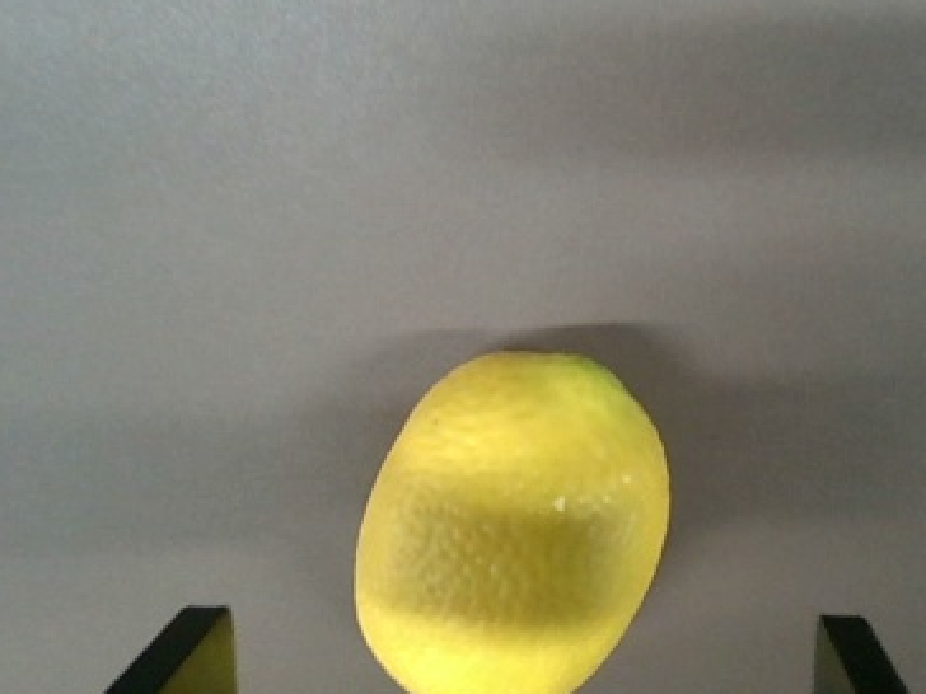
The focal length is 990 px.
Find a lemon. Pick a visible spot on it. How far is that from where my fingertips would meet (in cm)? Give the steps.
Where the fingertips would meet: at (526, 663), depth ≈ 16.4 cm
Lemon: at (515, 522), depth ≈ 18.4 cm
Ahead = object depth − fingertip depth = 18.4 − 16.4 = 2.0 cm
Right of the fingertips ≈ -0.3 cm
Down from the fingertips ≈ -1.9 cm
Distance = √(ahead² + right² + down²) = √(2.0² + (-0.3)² + (-1.9)²) = 2.8 cm
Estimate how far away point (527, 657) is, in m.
0.190
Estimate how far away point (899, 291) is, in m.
0.230
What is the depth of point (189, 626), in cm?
14.0
